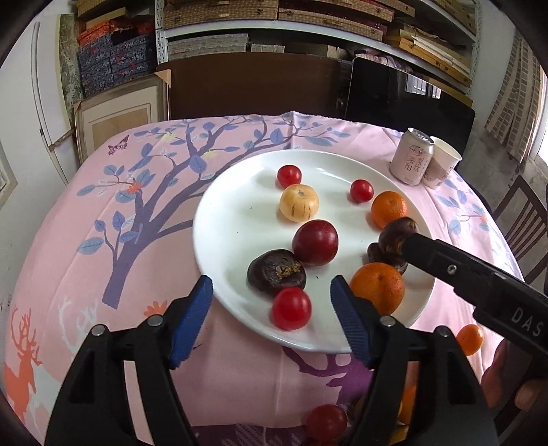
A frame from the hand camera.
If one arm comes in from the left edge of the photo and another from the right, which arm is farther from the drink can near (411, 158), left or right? left
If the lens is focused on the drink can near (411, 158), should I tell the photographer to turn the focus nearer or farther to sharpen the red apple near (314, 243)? nearer
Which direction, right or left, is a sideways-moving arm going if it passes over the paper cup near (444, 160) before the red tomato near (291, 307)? left
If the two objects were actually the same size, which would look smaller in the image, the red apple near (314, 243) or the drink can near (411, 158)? the drink can
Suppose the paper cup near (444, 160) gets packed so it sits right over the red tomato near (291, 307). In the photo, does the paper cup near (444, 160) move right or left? left
